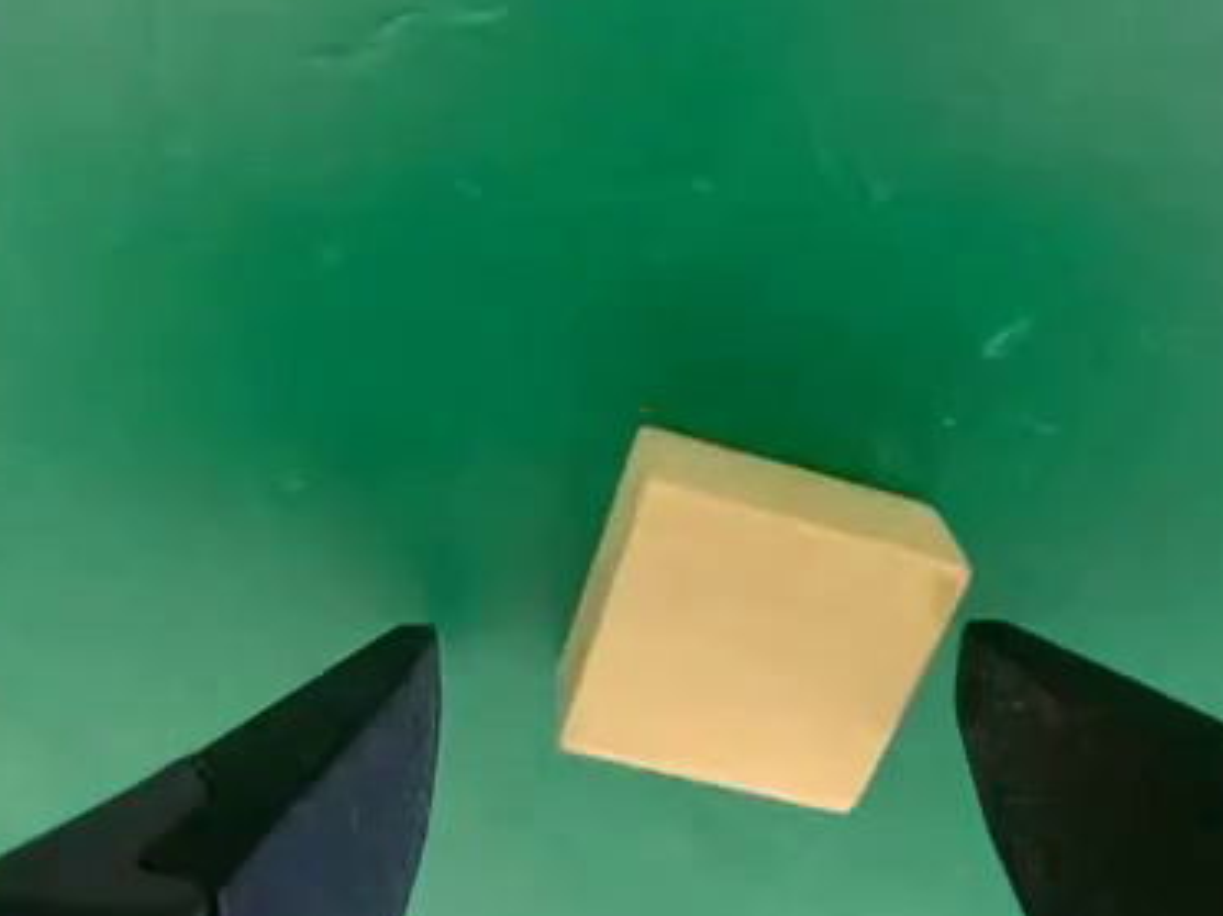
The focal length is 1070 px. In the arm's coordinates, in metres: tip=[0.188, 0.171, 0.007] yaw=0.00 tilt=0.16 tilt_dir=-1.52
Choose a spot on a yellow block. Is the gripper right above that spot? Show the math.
Yellow block: pixel (779, 574)
Where the gripper would land: (692, 660)
Error right in the picture ≈ 0.007 m
Error up in the picture ≈ 0.014 m
Picture right, in the arm's axes = (cos(yaw), sin(yaw)) = (cos(0.00), sin(0.00)) = (1.000, 0.000)
Picture up, in the arm's axes = (-sin(yaw), cos(yaw)) = (0.000, 1.000)
Move = error right × picture right + error up × picture up = 0.007 × (1.000, 0.000) + 0.014 × (0.000, 1.000) = (0.007, 0.014) m
New position = tip + move = (0.188, 0.171) + (0.007, 0.014) = (0.195, 0.185) m
Length of the move = √(0.007² + 0.014²) = 0.016 m
Lined up (within 0.02 m)? 0.016 < 0.02, so yes
